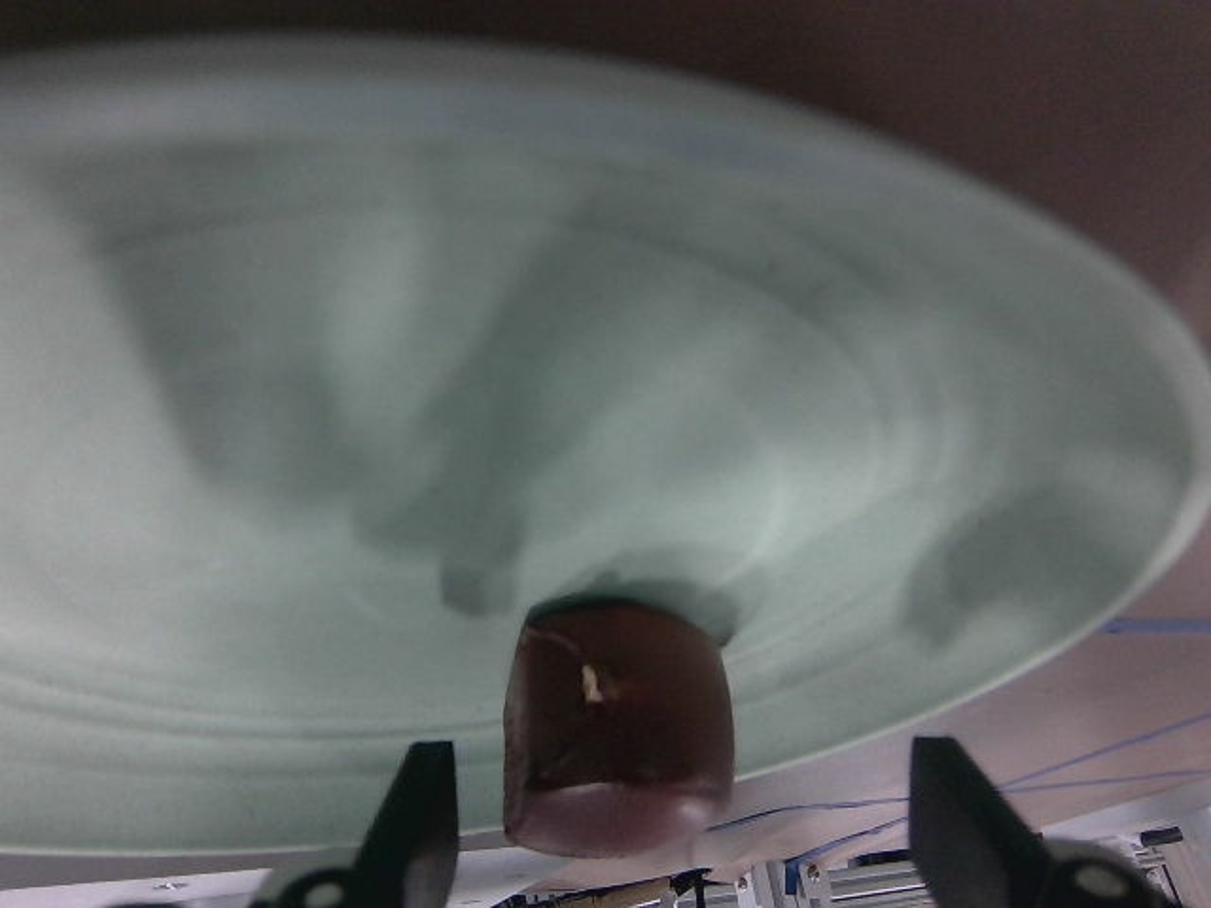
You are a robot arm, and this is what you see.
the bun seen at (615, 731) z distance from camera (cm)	14
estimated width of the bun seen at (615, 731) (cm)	4
